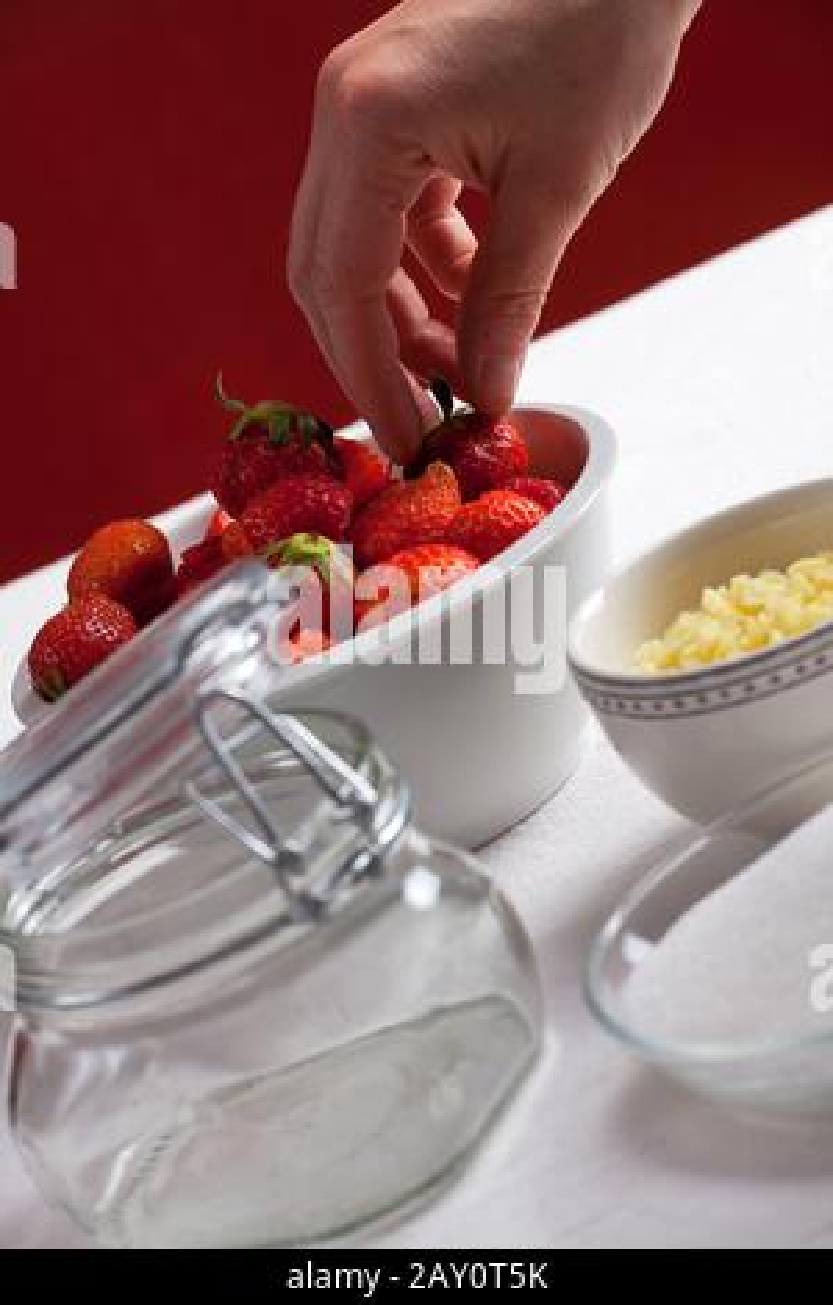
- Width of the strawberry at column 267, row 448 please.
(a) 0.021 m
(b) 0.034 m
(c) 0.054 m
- b
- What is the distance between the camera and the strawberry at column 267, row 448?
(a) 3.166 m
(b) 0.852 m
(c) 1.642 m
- b
